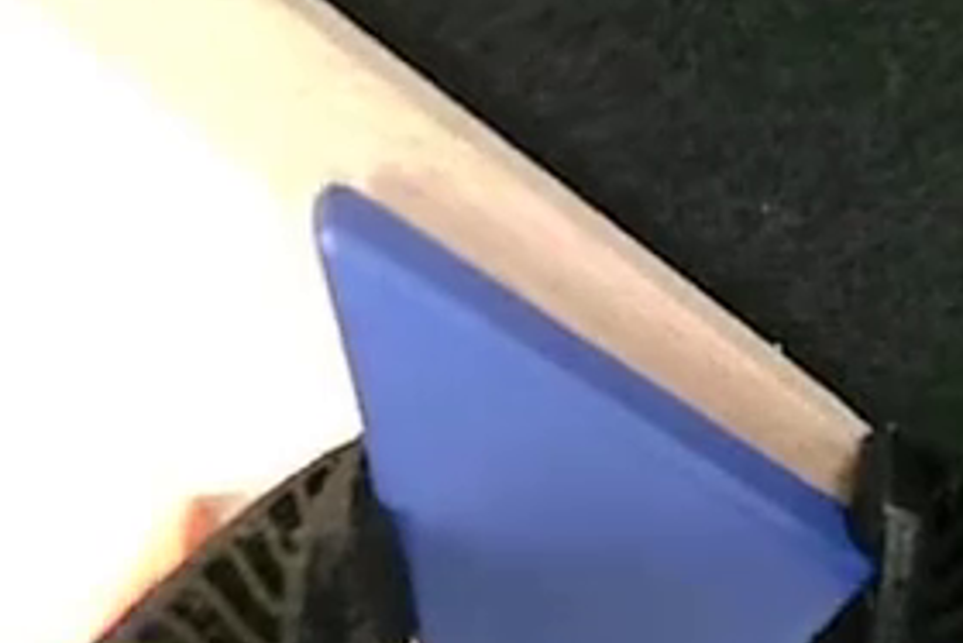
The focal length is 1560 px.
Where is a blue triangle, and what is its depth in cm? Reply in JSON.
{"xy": [617, 569], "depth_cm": 12.2}
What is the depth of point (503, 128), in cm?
12.6
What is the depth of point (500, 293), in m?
0.116
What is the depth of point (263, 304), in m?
0.133
